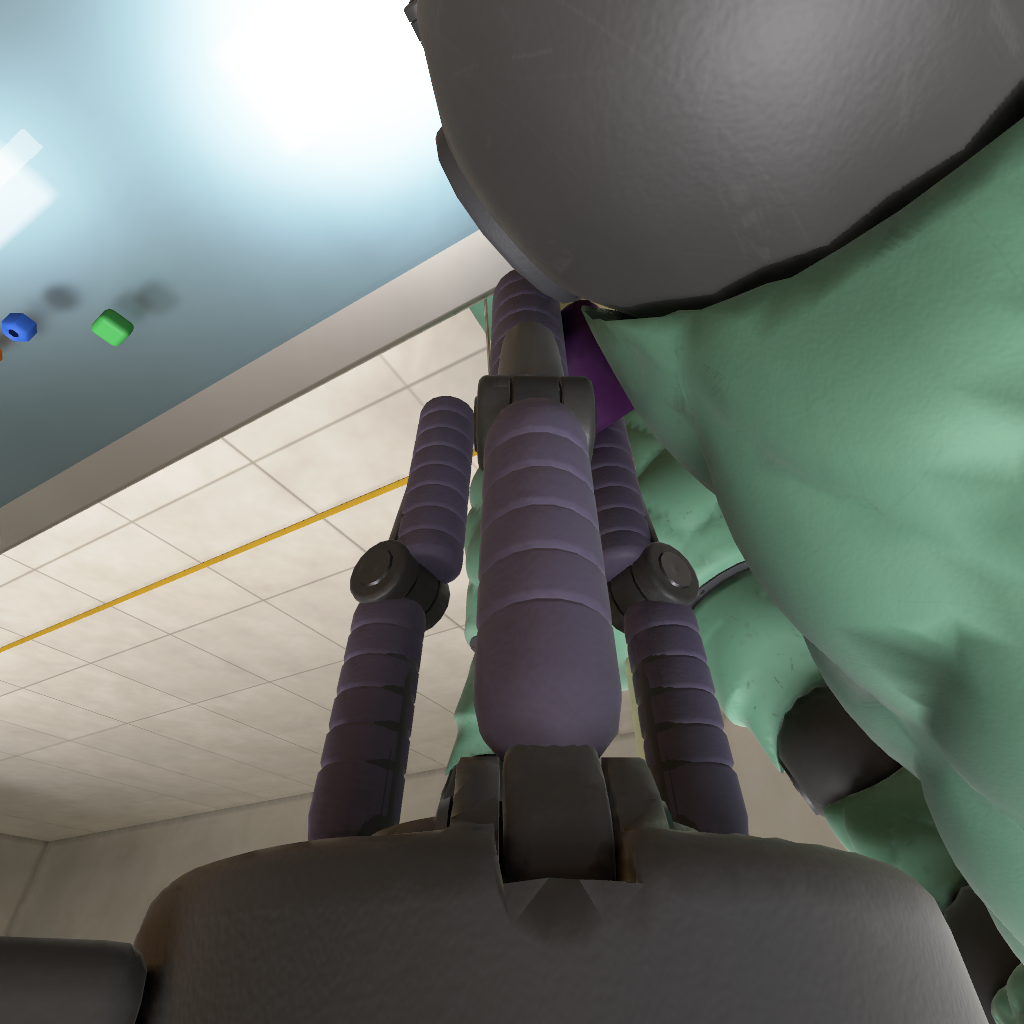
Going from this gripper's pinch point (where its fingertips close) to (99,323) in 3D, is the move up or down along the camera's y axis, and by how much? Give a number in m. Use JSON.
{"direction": "up", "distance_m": 0.135}

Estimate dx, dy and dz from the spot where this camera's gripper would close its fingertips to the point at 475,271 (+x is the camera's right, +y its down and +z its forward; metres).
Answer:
(-0.034, -0.183, 0.359)

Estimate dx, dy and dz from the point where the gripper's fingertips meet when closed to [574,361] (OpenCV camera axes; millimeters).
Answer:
(10, -7, -16)

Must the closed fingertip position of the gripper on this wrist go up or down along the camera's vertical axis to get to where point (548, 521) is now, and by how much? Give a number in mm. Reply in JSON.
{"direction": "down", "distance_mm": 23}

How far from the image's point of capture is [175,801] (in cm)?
484.1

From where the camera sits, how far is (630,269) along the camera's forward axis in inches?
2.65

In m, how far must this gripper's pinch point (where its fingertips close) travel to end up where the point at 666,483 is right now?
0.481

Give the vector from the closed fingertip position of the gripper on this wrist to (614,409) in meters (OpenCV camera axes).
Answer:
(0.019, 0.001, -0.008)

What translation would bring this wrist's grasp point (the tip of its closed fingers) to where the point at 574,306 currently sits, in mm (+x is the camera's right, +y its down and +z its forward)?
(10, -20, -12)

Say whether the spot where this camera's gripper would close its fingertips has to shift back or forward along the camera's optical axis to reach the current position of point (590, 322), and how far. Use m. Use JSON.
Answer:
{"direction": "back", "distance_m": 0.043}

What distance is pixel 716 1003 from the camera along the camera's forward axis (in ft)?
0.106

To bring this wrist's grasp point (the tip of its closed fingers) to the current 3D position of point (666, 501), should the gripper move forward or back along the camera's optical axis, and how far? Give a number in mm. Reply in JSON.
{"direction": "forward", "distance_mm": 447}

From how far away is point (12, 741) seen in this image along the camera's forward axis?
12.141 ft

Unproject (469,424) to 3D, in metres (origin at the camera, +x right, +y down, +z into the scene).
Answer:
(-0.010, -0.021, 0.137)

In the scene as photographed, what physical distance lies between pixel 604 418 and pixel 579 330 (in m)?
0.020

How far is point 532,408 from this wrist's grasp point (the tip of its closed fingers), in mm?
58

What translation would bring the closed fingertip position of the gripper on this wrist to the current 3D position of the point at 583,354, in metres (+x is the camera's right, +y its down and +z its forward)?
(0.011, -0.008, -0.018)

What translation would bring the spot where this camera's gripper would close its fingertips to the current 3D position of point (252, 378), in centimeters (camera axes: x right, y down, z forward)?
(-26.1, -11.1, 44.1)
